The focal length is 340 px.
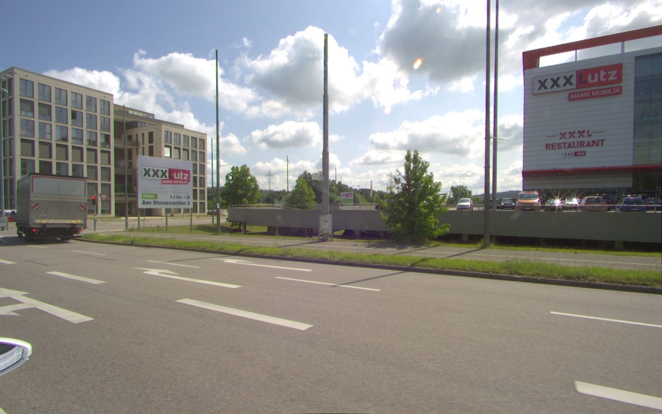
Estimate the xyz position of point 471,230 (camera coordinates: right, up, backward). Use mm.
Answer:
(7715, -936, -18640)

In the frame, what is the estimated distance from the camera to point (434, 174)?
48.8 feet

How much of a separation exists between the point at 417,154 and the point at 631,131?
60.7 m

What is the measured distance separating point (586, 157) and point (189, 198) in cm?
6350

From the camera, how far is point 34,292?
6.70m

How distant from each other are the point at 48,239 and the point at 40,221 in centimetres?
374

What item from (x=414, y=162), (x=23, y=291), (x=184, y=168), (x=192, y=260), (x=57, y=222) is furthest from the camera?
(x=184, y=168)

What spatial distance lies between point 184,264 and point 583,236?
1750 cm

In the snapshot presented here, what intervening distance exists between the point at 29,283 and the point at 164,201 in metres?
23.8

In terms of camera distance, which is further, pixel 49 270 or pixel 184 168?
pixel 184 168

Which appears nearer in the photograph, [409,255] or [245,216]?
[409,255]

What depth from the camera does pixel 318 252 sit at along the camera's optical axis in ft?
41.2

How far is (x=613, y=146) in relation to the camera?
56.4 metres

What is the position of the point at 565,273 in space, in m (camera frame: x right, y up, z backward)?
(5.46, -1.34, -7.90)

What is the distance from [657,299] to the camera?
6410 millimetres

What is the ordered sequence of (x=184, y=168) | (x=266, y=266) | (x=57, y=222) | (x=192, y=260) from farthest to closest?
(x=184, y=168) → (x=57, y=222) → (x=192, y=260) → (x=266, y=266)

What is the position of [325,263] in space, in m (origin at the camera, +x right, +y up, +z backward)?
(-0.19, -1.55, -11.02)

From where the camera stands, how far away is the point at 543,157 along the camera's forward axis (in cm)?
6143

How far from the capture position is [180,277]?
8.50 metres

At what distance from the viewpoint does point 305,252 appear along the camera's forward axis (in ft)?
41.4

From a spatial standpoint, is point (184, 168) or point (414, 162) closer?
point (414, 162)

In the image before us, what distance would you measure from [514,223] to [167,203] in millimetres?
27145

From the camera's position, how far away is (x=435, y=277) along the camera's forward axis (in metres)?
8.63
